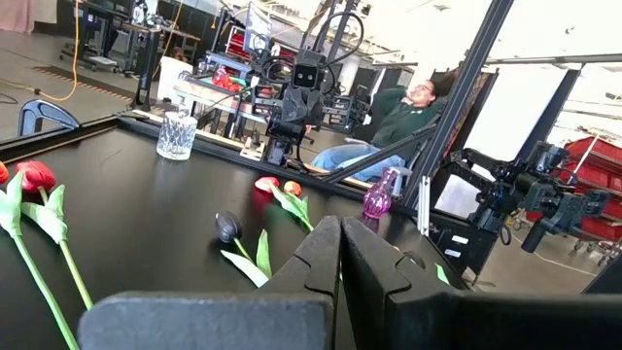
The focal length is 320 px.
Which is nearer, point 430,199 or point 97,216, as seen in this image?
point 97,216

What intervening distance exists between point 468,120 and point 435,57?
161.6 cm

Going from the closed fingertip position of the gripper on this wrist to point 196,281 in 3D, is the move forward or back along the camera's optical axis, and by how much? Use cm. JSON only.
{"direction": "forward", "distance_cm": 22.6}

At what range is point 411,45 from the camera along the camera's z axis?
175.02 inches

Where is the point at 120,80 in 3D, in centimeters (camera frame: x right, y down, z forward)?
(-293.2, -148.9, 476.5)

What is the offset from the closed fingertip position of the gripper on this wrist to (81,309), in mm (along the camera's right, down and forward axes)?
(-203, 91, 150)

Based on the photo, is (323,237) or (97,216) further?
(97,216)

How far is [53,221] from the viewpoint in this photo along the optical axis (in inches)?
12.79

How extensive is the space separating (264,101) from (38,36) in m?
6.411

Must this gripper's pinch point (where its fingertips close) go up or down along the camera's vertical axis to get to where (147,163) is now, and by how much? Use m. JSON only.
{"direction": "up", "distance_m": 0.044}

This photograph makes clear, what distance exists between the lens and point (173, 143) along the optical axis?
62.1 centimetres

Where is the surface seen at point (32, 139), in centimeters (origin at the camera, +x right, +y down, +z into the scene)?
(-43.4, -5.9, 48.2)

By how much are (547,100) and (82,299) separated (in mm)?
2930

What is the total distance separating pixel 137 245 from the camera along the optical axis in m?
0.356

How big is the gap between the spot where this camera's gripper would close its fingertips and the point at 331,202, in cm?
59.7

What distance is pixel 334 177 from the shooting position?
77.6 centimetres

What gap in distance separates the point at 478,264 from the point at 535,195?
264 millimetres

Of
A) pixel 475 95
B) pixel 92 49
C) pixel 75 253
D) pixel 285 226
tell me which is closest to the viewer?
pixel 75 253

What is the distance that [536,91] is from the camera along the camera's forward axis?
2483mm

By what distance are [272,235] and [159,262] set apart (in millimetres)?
173

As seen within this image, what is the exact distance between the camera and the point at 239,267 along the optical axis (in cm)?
37.6

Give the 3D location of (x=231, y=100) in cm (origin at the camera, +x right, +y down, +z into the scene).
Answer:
(-44.5, -42.3, 172.4)

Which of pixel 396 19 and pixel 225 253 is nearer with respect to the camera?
pixel 225 253

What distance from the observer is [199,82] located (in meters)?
1.731

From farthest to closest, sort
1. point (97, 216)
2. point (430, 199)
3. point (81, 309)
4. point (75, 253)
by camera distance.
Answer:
1. point (430, 199)
2. point (97, 216)
3. point (75, 253)
4. point (81, 309)

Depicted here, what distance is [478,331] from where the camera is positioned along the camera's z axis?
0.036 metres

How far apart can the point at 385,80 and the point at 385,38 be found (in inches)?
24.27
